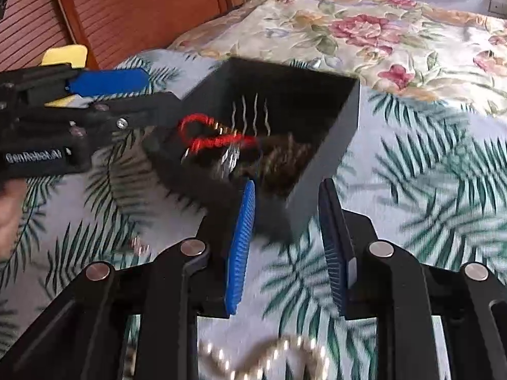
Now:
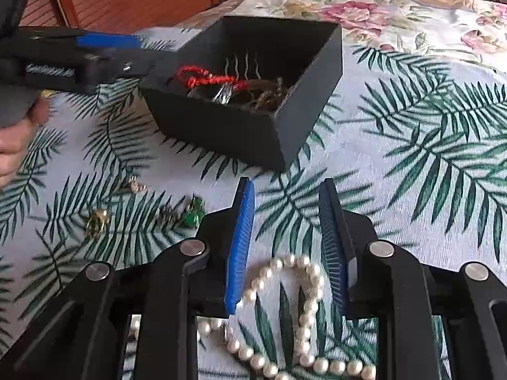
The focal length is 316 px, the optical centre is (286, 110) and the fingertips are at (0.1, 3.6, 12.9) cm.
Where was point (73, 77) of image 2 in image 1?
[61, 158]
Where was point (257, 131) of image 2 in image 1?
[267, 212]
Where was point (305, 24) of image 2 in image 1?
[322, 76]
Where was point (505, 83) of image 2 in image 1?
out of view
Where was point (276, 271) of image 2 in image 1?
[282, 351]
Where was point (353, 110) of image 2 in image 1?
[367, 173]
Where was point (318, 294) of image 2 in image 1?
[323, 376]
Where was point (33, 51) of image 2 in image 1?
[8, 143]
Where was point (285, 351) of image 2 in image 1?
out of view
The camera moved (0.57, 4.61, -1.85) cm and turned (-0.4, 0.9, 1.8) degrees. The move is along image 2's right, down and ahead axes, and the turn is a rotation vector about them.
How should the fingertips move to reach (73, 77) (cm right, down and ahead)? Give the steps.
Match in image 1: (61, 158)
Lens distortion: too large to triangulate
Estimated depth ≈ 13.2 cm
Right of the camera ≈ -10.7 cm
Down from the camera ≈ -1.7 cm
From the fingertips = (right, down, depth) - fingertips = (-10.7, -1.7, 13.2) - (0.1, 3.6, 12.9) = (-10.8, -5.3, 0.3) cm
Between the fingers? no
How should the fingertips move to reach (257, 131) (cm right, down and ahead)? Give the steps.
Match in image 1: (267, 212)
Lens distortion: small
With the camera's turn undone = (267, 212) rotated by (0.4, -0.9, -1.8) degrees = (265, 210)
Parallax in y = 210 - 131 = 79 px
Pixels from centre = 210 - 110 = 100 px
Depth = (focal length × move down - pixels from centre × move ahead) / parallax = (316 × 4.61 - 100 × (-1.85)) / 79 = (1456.76 - (-185)) / 79 = 1641.76 / 79 = 20.8 cm
Right of the camera = (x - centre x) × depth / focal length = (257 - 286) × 20.8 / 316 = -1.9 cm
Down from the camera = (y - centre y) × depth / focal length = (131 - 110) × 20.8 / 316 = 1.4 cm
From the fingertips = (right, down, depth) - fingertips = (-1.9, 1.4, 20.8) - (0.1, 3.6, 12.9) = (-2.0, -2.2, 7.9) cm
Between the fingers? no
